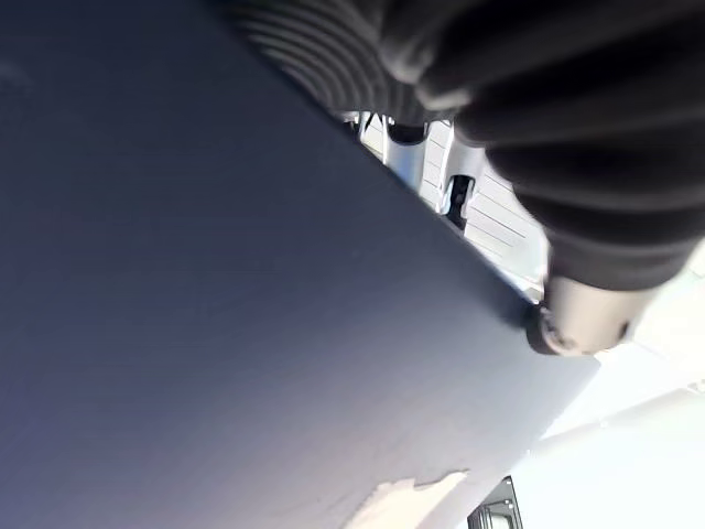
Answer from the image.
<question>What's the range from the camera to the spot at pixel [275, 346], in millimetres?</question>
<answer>About 81 millimetres</answer>
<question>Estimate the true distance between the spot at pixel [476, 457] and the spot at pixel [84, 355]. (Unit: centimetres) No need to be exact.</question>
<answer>About 15 centimetres</answer>
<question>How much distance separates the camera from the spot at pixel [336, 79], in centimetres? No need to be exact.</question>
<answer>About 8 centimetres</answer>
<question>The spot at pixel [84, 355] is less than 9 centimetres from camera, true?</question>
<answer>Yes</answer>
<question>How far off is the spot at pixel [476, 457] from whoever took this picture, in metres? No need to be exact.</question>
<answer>About 0.15 metres</answer>
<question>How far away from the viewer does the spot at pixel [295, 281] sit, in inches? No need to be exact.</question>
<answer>About 3 inches</answer>
